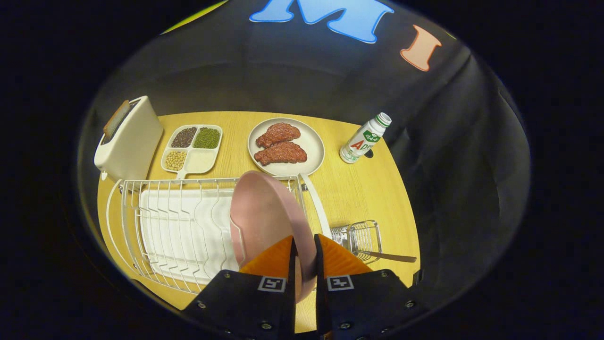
> depth of the spot at pixel (x=261, y=106)
Tell me briefly.
0.473 metres.
> Pick the nearer of the spot at pixel (x=237, y=70) and the spot at pixel (x=241, y=274). Answer in a sentence.
The closer one is the spot at pixel (x=241, y=274).
> Not the pixel distance, the real one: how far is the spot at pixel (x=261, y=106) from the spot at pixel (x=241, y=274)? Answer in a sentence.
It comes to 0.549 metres.
> Is it the case that the spot at pixel (x=299, y=103) is closer to the camera than the spot at pixel (x=204, y=218)?
no
> From where this photo was taken, how far away is the spot at pixel (x=178, y=189)? Answer in a sentence.
The camera is 0.260 metres from the spot at pixel (x=178, y=189).
> Quick one: depth of the spot at pixel (x=293, y=136)? Tell me briefly.
Looks like 0.428 metres.
